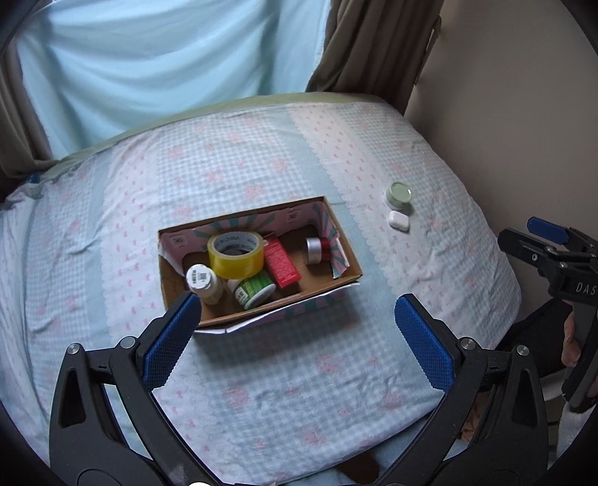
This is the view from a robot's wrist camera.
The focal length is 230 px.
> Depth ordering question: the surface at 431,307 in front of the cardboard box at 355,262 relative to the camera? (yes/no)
No
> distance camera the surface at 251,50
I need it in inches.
Approximately 28.4 inches
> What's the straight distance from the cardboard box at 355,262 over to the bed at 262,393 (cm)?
Approximately 28.6 centimeters
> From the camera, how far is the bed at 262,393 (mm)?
Approximately 325 millimeters
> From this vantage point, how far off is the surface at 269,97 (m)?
Approximately 0.730 meters
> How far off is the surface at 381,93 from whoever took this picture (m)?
Approximately 0.928 meters
